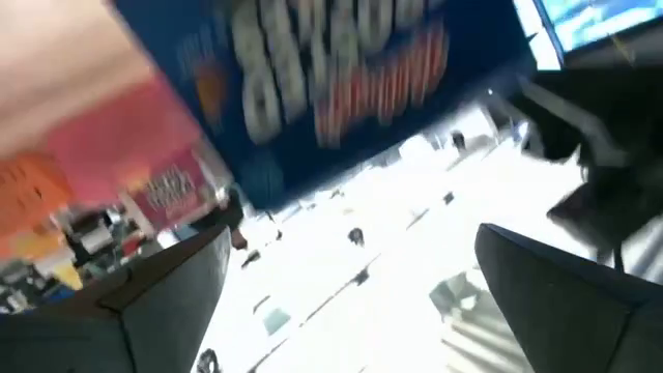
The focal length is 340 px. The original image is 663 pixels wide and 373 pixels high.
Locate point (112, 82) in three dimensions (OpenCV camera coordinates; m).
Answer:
(-0.170, -0.080, 0.262)

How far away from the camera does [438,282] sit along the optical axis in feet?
10.43

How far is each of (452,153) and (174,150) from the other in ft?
12.12

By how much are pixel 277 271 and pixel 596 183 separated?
3.92 metres

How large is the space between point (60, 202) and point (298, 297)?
3.62 metres

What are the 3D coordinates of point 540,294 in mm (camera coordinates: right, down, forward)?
(51, 27, 80)

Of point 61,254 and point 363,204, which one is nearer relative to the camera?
point 61,254

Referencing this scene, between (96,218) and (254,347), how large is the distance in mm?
3766

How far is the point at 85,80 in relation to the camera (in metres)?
0.23

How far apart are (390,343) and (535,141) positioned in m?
3.25

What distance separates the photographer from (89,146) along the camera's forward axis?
0.28 meters

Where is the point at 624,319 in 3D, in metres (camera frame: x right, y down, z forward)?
(0.053, 0.024, 0.060)

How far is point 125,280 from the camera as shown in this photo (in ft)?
0.22

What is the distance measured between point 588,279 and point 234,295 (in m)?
4.35

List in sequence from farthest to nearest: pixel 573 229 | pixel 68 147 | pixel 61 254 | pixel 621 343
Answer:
pixel 61 254, pixel 68 147, pixel 573 229, pixel 621 343

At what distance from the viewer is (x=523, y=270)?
0.09m

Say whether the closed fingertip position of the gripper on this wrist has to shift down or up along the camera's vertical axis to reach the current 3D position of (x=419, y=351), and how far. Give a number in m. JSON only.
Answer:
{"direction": "down", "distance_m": 1.481}

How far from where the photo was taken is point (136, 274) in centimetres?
7.1

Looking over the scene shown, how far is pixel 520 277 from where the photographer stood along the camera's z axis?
87 millimetres

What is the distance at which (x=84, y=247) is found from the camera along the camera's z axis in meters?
0.38

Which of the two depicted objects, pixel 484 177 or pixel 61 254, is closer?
pixel 61 254

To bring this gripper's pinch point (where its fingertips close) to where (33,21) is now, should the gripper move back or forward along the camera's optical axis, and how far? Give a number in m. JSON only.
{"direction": "forward", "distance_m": 0.047}

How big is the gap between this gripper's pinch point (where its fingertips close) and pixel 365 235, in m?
3.65

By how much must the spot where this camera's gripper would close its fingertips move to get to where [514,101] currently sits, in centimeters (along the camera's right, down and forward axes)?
(13.6, -8.4, 15.5)

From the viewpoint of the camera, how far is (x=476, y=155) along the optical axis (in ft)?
11.71

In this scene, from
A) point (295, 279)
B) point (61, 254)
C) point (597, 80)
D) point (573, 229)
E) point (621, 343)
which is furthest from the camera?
point (295, 279)

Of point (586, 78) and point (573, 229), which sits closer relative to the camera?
point (586, 78)
